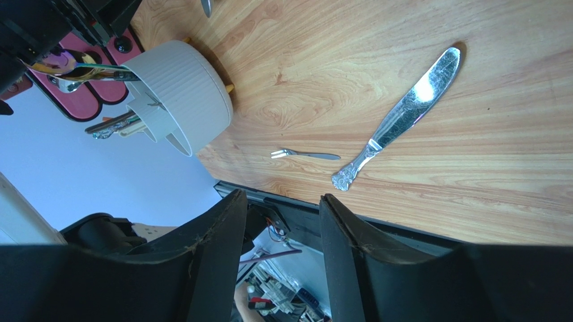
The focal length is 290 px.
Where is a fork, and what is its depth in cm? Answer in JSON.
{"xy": [283, 152], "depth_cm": 41.6}
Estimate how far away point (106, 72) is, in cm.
37.5
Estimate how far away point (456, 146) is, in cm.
21.1
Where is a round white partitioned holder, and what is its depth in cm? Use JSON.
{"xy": [181, 83], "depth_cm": 34.6}
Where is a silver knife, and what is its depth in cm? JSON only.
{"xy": [421, 99], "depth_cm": 20.2}
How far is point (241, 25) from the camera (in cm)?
29.7
